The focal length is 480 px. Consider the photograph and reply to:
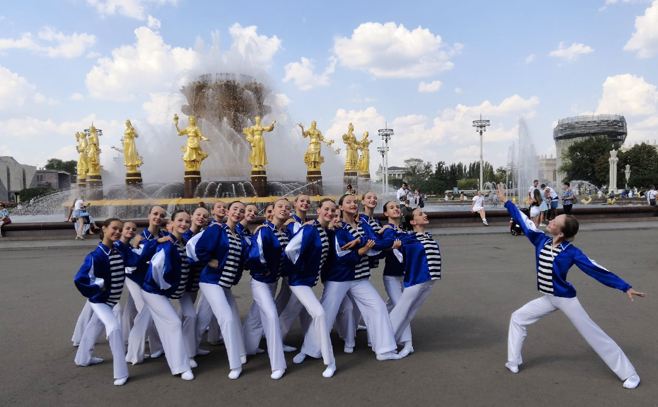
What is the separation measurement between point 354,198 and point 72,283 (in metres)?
6.09

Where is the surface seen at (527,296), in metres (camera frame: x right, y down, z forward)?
(2.74, 1.28, 6.58)

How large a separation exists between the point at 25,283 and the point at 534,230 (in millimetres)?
8337

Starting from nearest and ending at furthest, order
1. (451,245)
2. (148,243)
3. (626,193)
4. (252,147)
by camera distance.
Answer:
(148,243) < (451,245) < (252,147) < (626,193)

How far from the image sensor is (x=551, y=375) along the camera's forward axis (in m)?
3.92

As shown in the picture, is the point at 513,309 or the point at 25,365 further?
the point at 513,309

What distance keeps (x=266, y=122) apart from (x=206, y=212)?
80.0ft

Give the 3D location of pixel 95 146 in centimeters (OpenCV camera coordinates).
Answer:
(-1232, -302, 2523)

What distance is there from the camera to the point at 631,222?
17672 mm

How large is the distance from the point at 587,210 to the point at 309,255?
668 inches

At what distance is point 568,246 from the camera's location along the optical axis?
3.80 m

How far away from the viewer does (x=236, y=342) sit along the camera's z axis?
13.3 ft

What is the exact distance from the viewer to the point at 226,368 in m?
4.29

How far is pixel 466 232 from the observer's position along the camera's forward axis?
1493 cm

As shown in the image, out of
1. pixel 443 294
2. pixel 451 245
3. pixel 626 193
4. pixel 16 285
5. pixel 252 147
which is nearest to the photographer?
pixel 443 294

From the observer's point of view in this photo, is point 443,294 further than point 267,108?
No

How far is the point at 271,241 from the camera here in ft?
13.5

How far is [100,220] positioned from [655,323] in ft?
62.4

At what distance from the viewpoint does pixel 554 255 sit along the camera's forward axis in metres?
3.82

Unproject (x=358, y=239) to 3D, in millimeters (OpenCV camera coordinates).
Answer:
(253, 311, 4133)

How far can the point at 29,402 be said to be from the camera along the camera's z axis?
362 cm

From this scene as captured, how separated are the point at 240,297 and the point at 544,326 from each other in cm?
404

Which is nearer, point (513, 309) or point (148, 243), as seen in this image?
point (148, 243)
